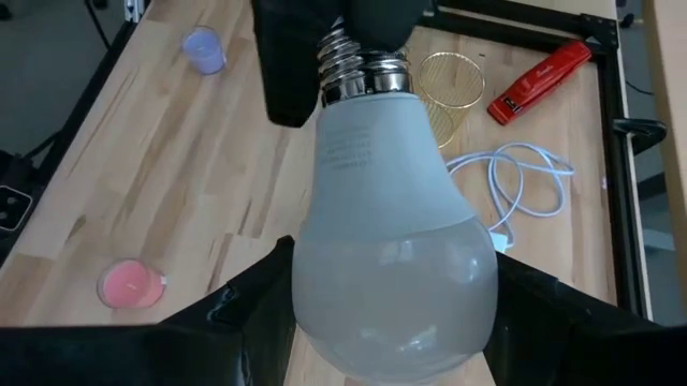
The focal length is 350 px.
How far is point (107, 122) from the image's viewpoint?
1.520 feet

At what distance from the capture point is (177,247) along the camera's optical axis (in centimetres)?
41.2

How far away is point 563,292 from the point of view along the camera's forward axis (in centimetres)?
7.1

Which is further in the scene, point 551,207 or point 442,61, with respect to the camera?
point 442,61

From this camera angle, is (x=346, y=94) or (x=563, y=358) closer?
(x=563, y=358)

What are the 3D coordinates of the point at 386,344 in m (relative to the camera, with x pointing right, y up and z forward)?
(0.008, -0.033, 0.076)

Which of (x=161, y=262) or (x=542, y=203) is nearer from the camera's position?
(x=161, y=262)

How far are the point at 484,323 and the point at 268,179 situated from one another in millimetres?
396

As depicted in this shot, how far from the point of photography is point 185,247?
41.2cm

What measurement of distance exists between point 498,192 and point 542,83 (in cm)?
16.6

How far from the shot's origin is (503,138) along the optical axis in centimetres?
49.9

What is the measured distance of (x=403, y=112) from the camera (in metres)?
0.089

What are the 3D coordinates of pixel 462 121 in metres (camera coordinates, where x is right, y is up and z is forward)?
(0.161, 0.106, 0.500)

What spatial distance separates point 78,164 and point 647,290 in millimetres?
733

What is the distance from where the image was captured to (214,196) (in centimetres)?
43.7

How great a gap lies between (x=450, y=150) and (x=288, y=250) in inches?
16.87

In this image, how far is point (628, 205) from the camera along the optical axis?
1.512 ft

